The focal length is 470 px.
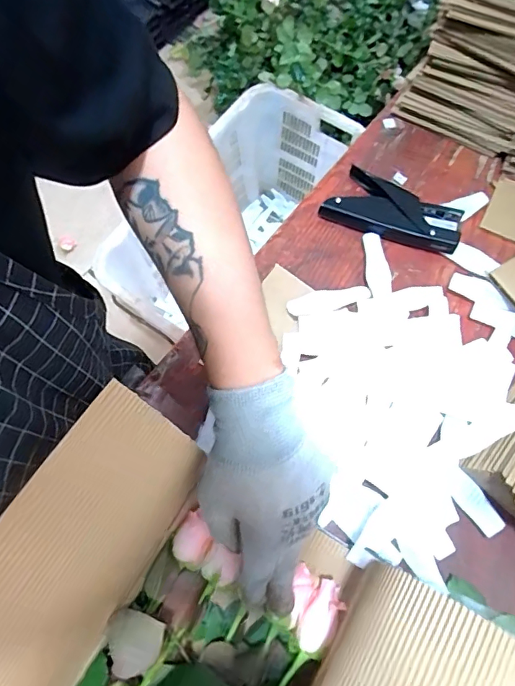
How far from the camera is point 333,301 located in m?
0.504

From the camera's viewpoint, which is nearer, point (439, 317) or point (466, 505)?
point (466, 505)

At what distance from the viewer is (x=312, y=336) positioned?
1.613 feet

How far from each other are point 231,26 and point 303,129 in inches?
21.23

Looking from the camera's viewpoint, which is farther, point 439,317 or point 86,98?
point 439,317

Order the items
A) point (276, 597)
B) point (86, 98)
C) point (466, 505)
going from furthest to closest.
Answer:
point (466, 505), point (276, 597), point (86, 98)

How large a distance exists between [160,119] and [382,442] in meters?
0.326

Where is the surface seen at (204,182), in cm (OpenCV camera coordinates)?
(-3.4, -10.4, 31.3)

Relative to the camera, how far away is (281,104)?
1.280 m

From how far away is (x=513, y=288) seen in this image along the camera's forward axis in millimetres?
494

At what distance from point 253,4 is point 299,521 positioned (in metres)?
1.697

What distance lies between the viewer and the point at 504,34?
515 millimetres

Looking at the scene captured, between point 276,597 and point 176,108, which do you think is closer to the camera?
point 176,108

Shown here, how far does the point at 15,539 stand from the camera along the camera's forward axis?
0.225 m

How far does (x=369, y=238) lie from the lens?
540mm

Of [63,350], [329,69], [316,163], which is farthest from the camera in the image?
[329,69]

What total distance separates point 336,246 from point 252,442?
1.087ft

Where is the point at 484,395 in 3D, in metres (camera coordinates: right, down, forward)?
(0.217, 0.050, 0.443)

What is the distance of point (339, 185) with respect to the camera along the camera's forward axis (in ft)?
1.903

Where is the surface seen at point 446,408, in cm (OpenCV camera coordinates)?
(18.2, 6.4, 45.0)

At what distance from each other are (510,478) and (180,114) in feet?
1.188

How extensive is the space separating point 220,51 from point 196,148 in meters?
1.572

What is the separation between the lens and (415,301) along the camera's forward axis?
503mm
